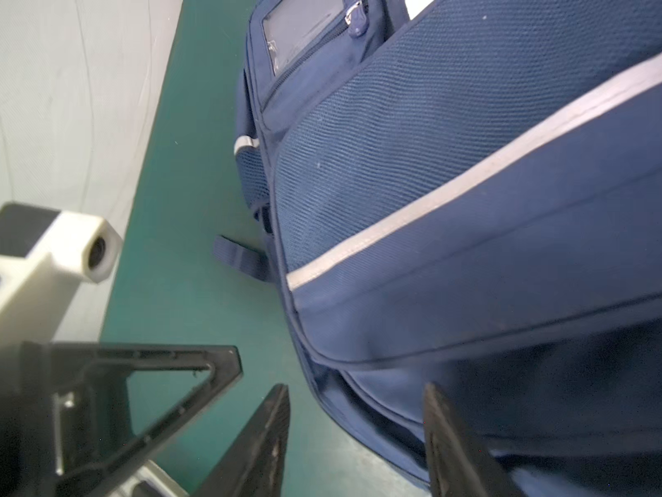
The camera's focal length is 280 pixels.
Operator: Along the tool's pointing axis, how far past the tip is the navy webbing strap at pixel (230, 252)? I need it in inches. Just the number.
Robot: 8.8
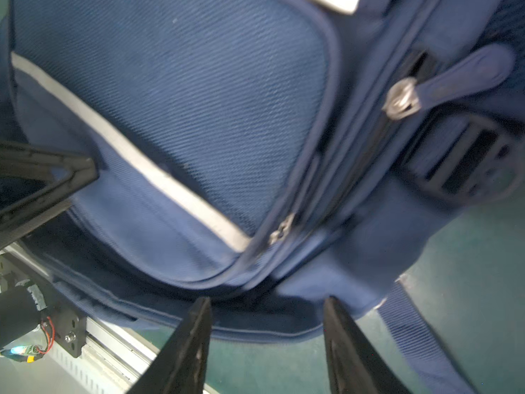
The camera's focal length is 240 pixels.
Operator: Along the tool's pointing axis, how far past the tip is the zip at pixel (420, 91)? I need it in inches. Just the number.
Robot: 1.4
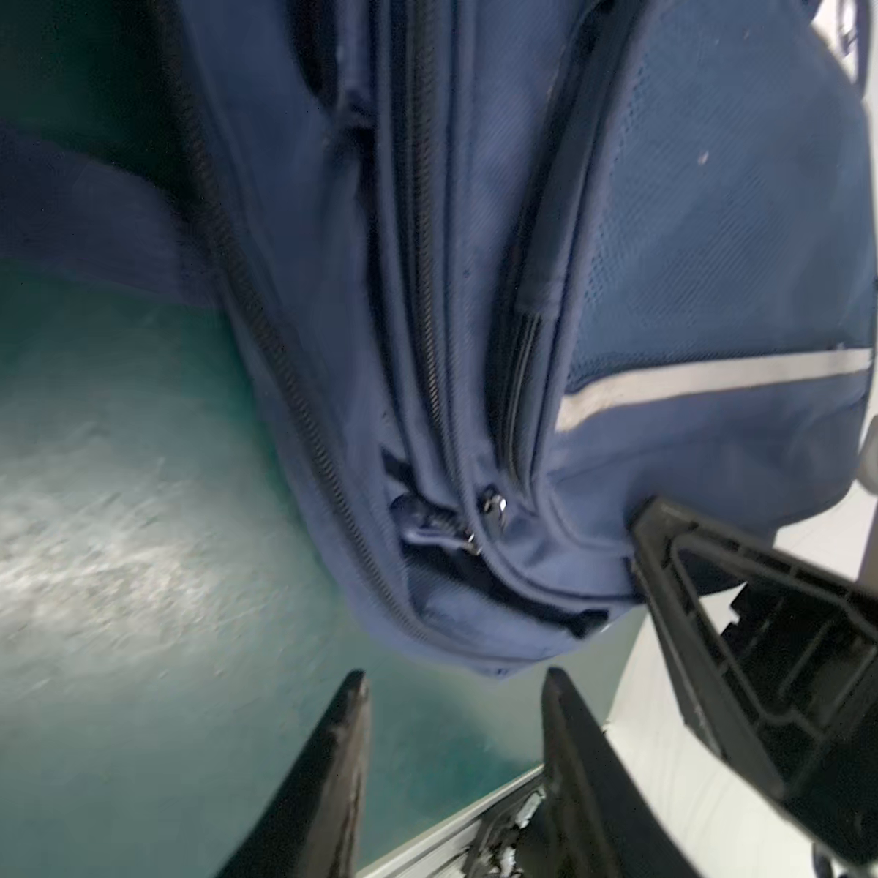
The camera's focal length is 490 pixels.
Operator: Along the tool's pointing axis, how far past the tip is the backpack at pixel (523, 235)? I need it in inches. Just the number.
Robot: 2.5
